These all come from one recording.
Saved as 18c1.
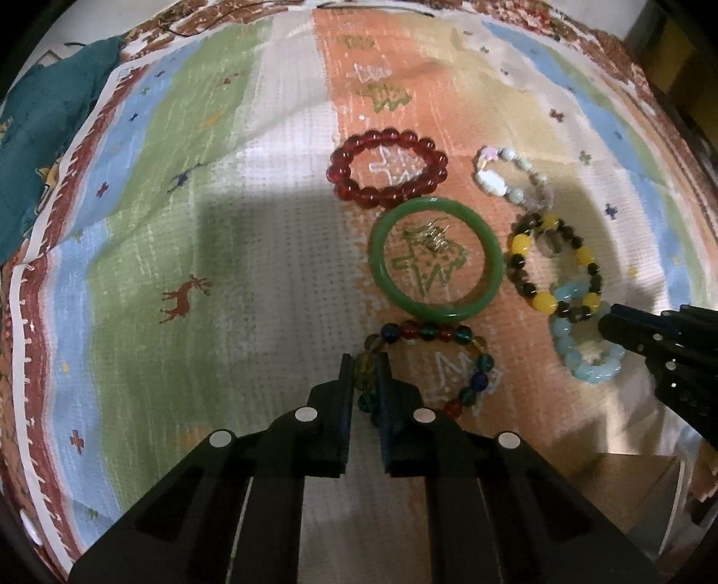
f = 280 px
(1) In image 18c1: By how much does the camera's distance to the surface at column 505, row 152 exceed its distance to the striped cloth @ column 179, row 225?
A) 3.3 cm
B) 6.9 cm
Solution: A
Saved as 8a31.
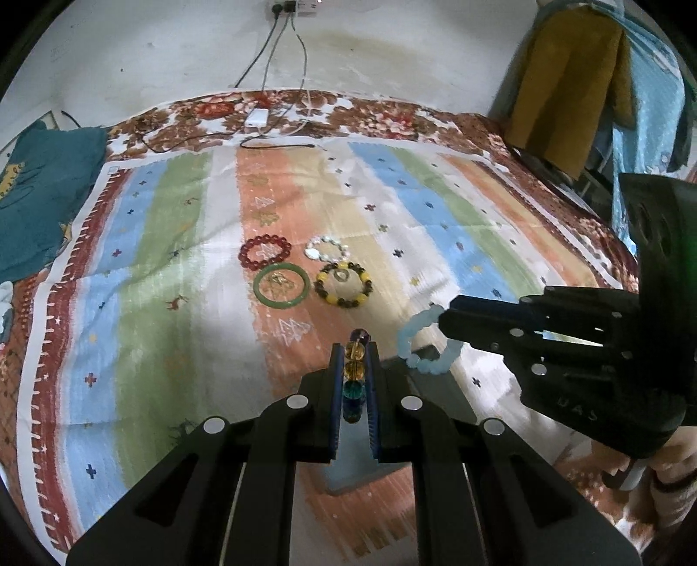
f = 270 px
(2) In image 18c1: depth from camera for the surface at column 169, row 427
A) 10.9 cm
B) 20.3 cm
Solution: A
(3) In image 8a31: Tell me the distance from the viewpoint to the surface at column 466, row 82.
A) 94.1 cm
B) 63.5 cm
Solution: A
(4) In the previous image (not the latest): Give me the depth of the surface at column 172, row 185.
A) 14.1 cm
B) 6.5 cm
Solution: A
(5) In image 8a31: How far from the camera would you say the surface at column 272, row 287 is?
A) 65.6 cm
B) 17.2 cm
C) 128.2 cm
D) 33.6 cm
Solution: D
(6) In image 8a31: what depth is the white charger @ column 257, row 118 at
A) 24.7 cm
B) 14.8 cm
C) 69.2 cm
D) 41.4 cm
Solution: C
